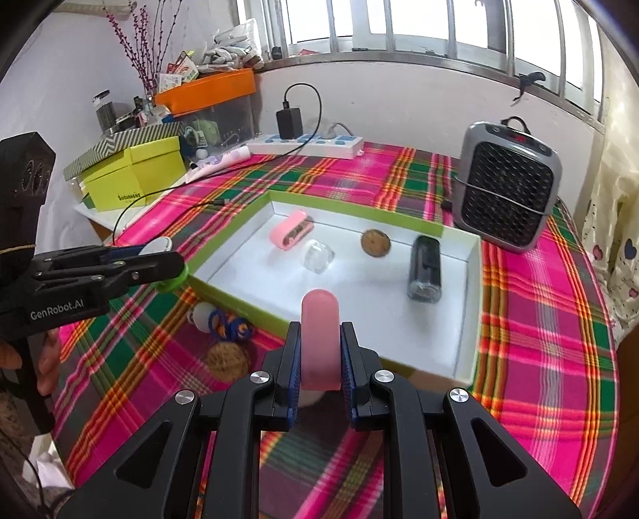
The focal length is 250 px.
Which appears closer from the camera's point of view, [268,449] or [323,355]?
[323,355]

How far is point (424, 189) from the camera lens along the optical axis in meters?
0.334

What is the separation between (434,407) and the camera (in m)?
0.063

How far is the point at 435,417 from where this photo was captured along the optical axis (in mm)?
60

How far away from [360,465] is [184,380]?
5.73 inches

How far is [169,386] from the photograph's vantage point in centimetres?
15.4

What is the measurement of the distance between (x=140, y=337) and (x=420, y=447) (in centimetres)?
25.2

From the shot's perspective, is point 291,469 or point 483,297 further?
point 483,297

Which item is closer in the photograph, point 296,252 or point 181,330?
point 181,330

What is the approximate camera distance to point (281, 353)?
9.3 cm

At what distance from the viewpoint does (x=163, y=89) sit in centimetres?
43.6

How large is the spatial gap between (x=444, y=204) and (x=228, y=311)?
11.37 inches

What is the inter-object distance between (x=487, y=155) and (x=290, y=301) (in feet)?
0.774

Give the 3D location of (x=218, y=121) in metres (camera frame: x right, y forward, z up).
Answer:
(-0.252, 0.513, 0.349)

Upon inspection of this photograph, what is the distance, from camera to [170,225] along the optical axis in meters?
0.327

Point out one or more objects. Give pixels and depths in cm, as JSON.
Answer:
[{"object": "pink stick", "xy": [321, 339], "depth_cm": 10.4}, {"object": "white tray", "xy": [474, 279], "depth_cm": 18.0}]

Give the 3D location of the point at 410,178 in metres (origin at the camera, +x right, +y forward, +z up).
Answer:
(0.145, 0.360, 0.129)

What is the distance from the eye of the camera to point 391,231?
0.244m
